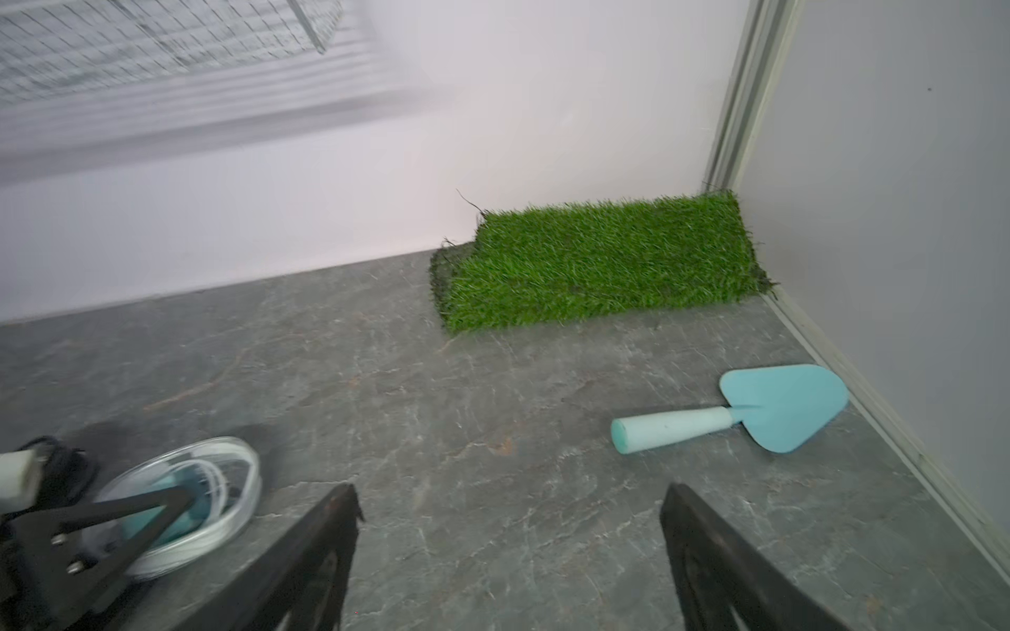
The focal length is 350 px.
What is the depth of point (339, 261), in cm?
54.3
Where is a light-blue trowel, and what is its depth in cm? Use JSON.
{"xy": [784, 399], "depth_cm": 30.7}
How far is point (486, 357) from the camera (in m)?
0.386
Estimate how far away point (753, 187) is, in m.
0.469
